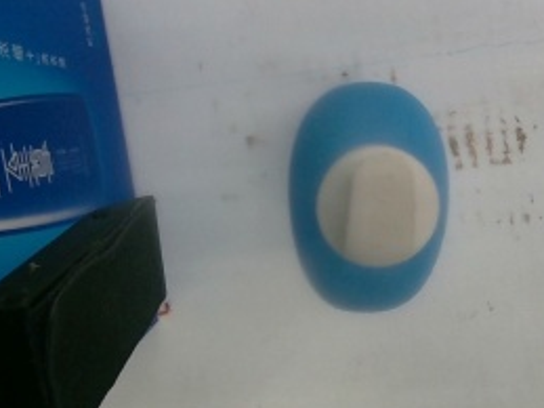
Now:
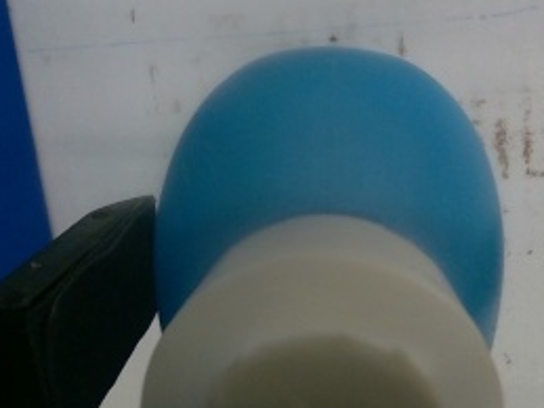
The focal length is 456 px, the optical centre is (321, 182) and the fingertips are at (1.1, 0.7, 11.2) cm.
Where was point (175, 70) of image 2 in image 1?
[232, 103]
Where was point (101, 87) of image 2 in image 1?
[178, 118]
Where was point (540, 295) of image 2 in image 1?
[510, 253]
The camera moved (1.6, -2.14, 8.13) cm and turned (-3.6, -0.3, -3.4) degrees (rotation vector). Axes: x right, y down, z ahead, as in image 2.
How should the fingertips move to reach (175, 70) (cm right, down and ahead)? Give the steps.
Match in image 1: (232, 103)
Lens distortion: small
Corrected for the turn = (232, 103) rotated by (3.6, 0.3, 3.4) degrees = (239, 68)
Shift in x = 239 - 175 = 64 px
Pixels from centre = 239 - 321 = -82 px
Depth = (focal length · move right - pixels from centre · move ahead) / shift = (456 · 1.6 - (-82) · 8.13) / 64 = (729.6 - (-666.66)) / 64 = 1396.26 / 64 = 21.8 cm
Right of the camera = (x - centre x) · depth / focal length = (175 - 321) · 21.8 / 456 = -7.0 cm
Down from the camera = (y - centre y) · depth / focal length = (70 - 182) · 21.8 / 456 = -5.4 cm
Offset = (right, down, depth) - fingertips = (-7.0, -5.4, 21.8) - (1.1, 0.7, 11.2) = (-8.1, -6.1, 10.6) cm
Between the fingers? no
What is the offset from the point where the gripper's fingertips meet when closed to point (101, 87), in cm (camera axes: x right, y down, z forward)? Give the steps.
Match in image 1: (178, 118)
Lens distortion: small
Corrected for the turn = (178, 118) rotated by (3.6, 0.3, 3.4) degrees = (184, 80)
Shift in x = 184 - 101 = 83 px
Pixels from centre = 184 - 321 = -137 px
Depth = (focal length · move right - pixels from centre · move ahead) / shift = (456 · 1.6 - (-137) · 8.13) / 83 = (729.6 - (-1113.81)) / 83 = 1843.41 / 83 = 22.2 cm
Right of the camera = (x - centre x) · depth / focal length = (101 - 321) · 22.2 / 456 = -10.7 cm
Down from the camera = (y - centre y) · depth / focal length = (87 - 182) · 22.2 / 456 = -4.6 cm
Offset = (right, down, depth) - fingertips = (-10.7, -4.6, 22.2) - (1.1, 0.7, 11.2) = (-11.8, -5.3, 11.0) cm
Between the fingers? no
